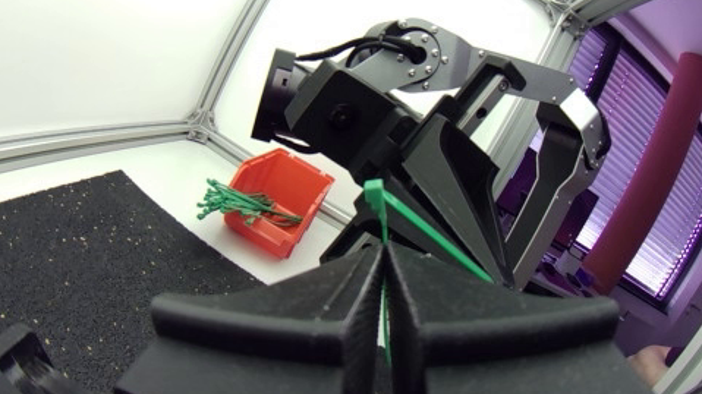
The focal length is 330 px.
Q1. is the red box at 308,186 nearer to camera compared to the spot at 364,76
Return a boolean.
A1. False

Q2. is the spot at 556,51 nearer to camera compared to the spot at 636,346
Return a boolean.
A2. True

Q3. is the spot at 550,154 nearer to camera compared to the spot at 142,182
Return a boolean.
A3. True

